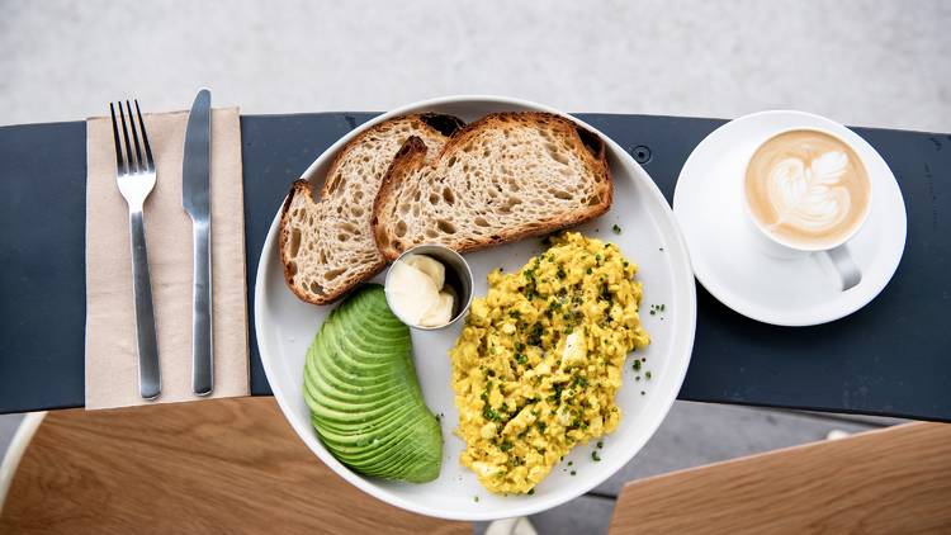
camera depth of the white plate seen at (434,359) ... 75.1 centimeters
the scrambled egg seen at (544,359) to the brown paper napkin seen at (162,265) dist ... 26.5 centimeters
lens-to-silver knife seen at (199,236) distance ... 75.6 centimeters
Euclidean distance the silver knife seen at (199,236) to the silver fork seen at (135,197) ... 5.2 centimeters
